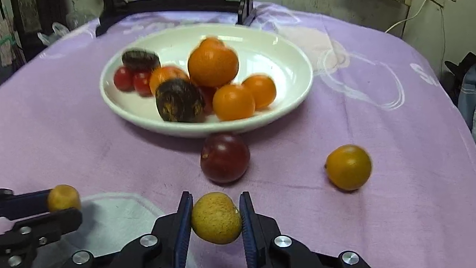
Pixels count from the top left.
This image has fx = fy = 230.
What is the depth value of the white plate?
About 12.3 in.

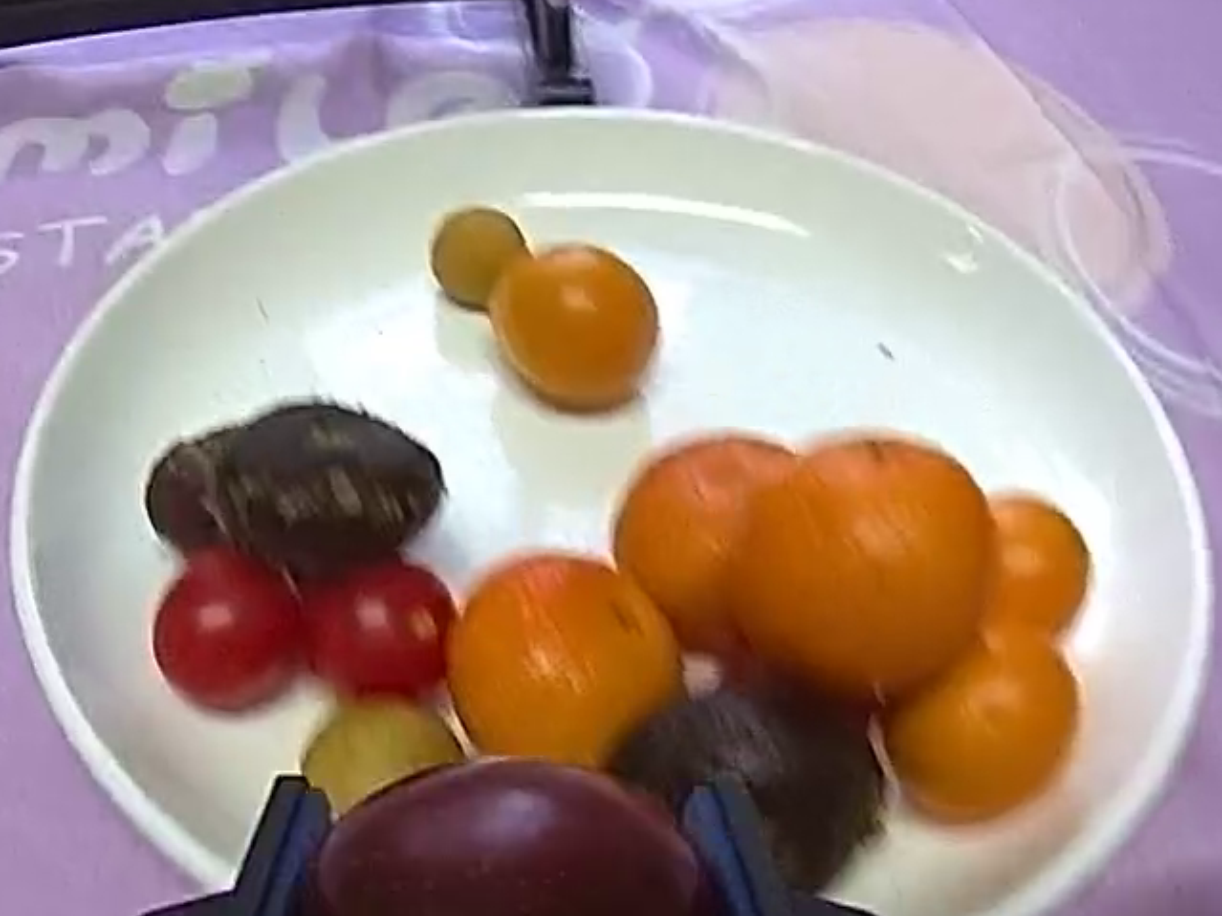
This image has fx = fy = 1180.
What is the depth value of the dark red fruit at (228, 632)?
About 8.2 in.

